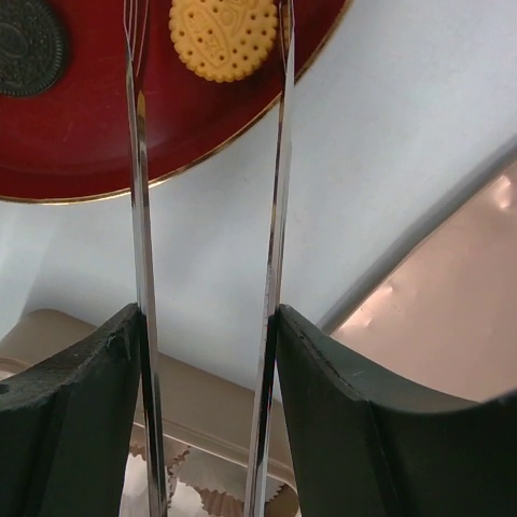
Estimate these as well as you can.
Input: Wedging a spacer between the dark cookie at (11, 42) and the orange cookie at (222, 38), should it be placed just right or left of the orange cookie at (222, 38) in the image?
Output: Left.
Input: Suppose the dark cookie at (11, 42) leans over sideways onto the orange cookie at (222, 38). Which side of the dark cookie at (11, 42) should be propped, left or right, camera's view?
Output: Right.
